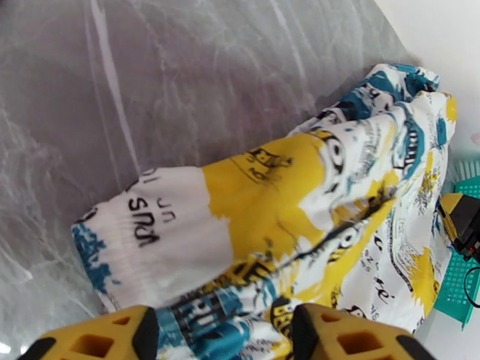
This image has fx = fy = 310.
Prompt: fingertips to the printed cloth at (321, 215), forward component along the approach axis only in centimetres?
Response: ~5 centimetres

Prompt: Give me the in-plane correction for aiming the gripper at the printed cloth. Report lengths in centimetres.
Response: Right: 4 centimetres; up: 0 centimetres

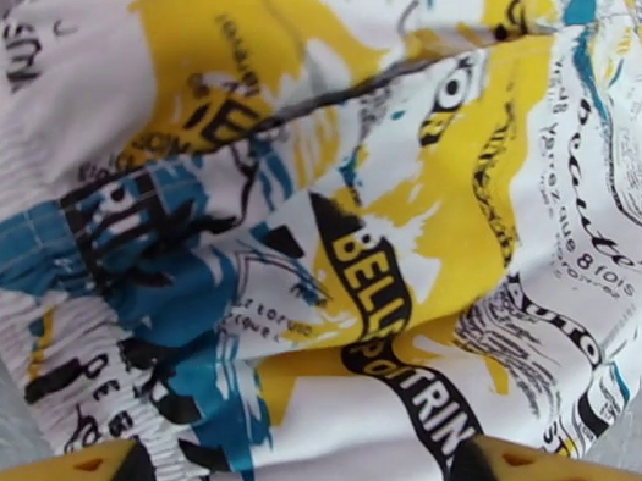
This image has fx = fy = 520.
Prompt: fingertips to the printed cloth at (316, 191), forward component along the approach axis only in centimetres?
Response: ~6 centimetres

